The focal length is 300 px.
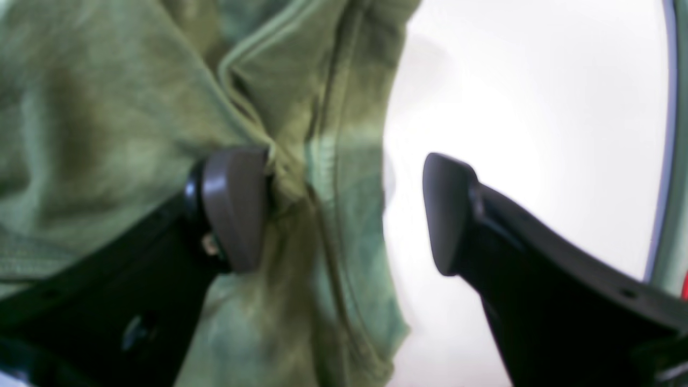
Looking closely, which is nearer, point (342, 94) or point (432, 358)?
point (342, 94)

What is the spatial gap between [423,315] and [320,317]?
56mm

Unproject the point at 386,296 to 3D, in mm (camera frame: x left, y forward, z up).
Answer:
(-16, 112, -39)

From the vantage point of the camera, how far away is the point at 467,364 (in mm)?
146

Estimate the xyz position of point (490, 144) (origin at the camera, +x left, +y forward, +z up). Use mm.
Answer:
(-65, 131, 22)

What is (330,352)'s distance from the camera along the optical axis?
11.0 centimetres

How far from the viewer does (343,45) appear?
98 millimetres

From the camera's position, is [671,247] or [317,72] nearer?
[317,72]

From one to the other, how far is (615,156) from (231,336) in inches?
7.44

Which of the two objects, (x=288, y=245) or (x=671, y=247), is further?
(x=671, y=247)

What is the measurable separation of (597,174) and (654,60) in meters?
0.061

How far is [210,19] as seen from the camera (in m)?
0.091

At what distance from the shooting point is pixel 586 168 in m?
0.141

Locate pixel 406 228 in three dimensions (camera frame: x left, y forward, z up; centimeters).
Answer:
(-2.6, 12.4, -1.5)

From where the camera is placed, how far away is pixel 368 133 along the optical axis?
10.3 cm

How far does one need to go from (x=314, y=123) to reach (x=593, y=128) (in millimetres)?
134

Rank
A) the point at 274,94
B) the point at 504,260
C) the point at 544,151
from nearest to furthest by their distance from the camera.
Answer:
1. the point at 504,260
2. the point at 274,94
3. the point at 544,151

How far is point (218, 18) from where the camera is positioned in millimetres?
91

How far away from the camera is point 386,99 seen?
10.6 centimetres

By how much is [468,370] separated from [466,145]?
0.365ft

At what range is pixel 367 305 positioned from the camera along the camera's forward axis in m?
0.111

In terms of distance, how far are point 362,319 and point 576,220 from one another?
0.118 m

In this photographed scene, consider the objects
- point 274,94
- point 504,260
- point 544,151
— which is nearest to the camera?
point 504,260
